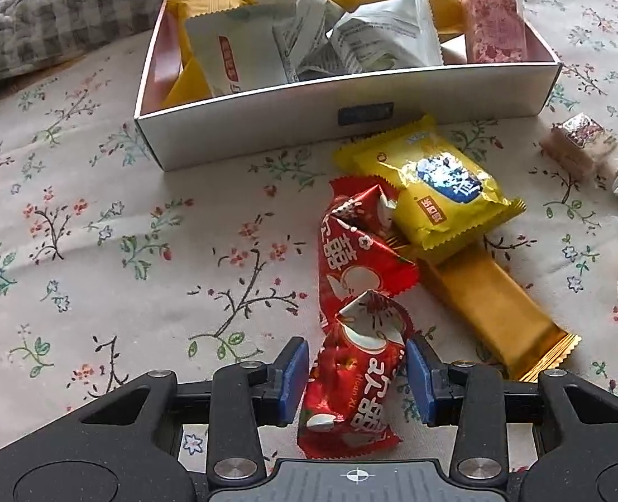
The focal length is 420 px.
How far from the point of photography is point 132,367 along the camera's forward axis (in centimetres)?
18.3

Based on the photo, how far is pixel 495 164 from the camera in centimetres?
22.0

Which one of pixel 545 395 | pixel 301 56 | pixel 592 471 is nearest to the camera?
pixel 592 471

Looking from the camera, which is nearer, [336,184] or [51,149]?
[336,184]

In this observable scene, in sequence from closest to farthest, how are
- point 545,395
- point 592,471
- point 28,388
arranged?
point 592,471 < point 545,395 < point 28,388

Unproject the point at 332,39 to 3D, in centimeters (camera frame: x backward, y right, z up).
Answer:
(-22.6, 1.1, 12.6)

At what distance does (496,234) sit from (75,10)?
15.31 inches

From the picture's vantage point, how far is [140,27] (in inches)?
12.64

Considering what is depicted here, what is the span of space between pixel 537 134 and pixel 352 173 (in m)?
0.127

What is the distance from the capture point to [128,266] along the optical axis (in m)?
0.209

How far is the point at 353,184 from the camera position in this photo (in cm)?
19.6

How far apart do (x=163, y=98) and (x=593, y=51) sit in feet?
1.189

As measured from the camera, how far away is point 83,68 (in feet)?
0.990

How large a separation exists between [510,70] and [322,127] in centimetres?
11.4

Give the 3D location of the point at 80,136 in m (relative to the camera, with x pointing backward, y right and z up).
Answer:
(-0.258, -0.165, 0.079)

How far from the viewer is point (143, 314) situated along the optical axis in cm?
19.6

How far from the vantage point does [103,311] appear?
0.198 metres

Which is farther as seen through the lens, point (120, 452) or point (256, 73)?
point (256, 73)

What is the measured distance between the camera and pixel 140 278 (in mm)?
206

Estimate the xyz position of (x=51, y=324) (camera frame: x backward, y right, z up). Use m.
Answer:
(-0.195, -0.143, -0.040)

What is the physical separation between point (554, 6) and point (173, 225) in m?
0.420

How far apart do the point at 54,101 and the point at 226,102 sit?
7.73 inches

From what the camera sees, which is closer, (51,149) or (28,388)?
(28,388)
